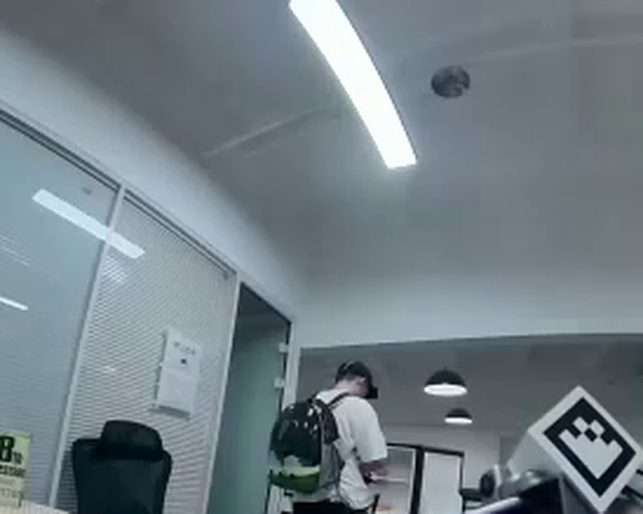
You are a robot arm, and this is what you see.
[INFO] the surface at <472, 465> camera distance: 4.22 m
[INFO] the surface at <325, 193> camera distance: 3.31 m
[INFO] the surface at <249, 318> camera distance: 3.17 m
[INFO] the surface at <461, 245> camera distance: 3.29 m
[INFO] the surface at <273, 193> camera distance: 3.27 m
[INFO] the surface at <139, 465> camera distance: 1.27 m
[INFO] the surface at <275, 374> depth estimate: 3.06 m
